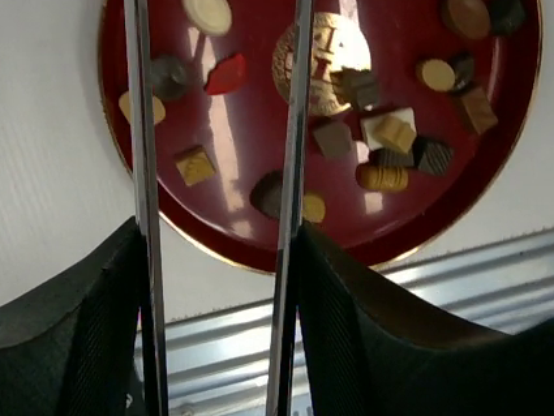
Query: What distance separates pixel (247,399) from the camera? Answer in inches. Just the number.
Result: 16.9
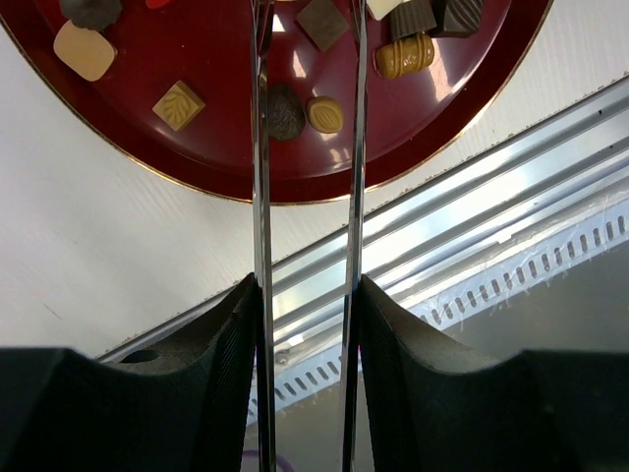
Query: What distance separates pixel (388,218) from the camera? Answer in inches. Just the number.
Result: 11.3
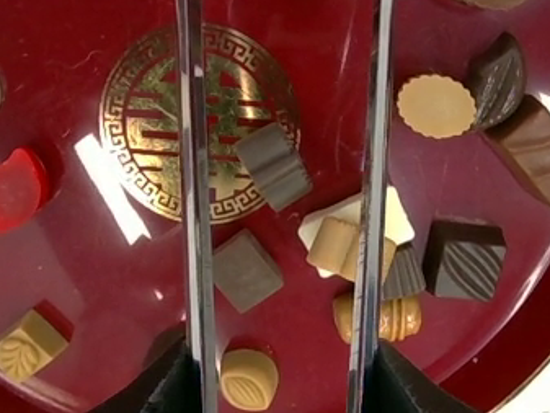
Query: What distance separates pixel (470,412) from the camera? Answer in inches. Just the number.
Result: 3.9
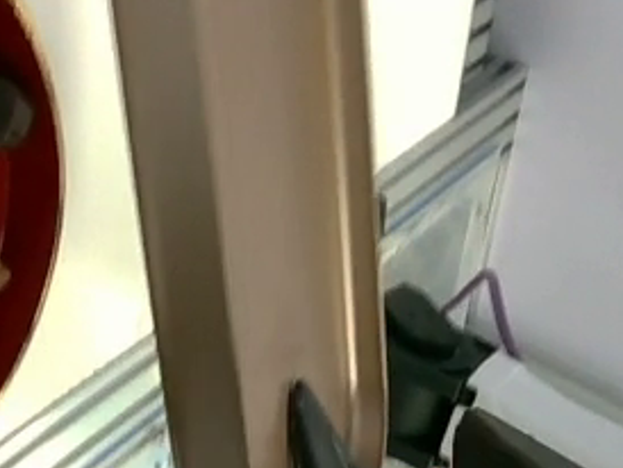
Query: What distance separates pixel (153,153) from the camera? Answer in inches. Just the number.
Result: 4.6
